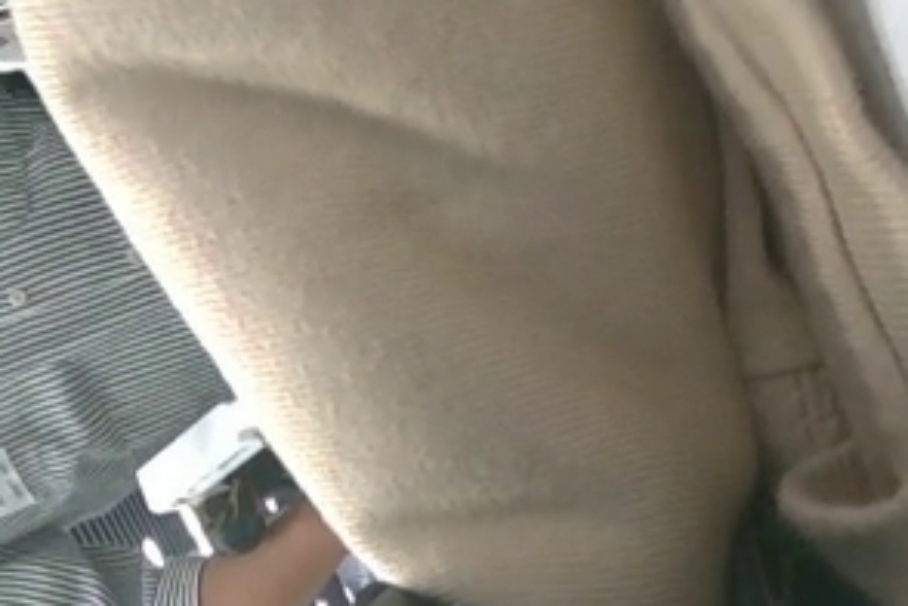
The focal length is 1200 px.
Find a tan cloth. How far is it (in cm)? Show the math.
Position in the image: (356, 57)
Opposite edges: (202, 334), (817, 16)
Span in the image = sqrt((817 - 202)^2 + (334 - 16)^2) = 692 px
True span: about 6.0 cm
Depth = focal length * true span / span in the image = 1200 * 6.0 / 692 = 10.4 cm
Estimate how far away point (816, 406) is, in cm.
11.9
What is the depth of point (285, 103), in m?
0.102
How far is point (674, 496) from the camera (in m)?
0.112
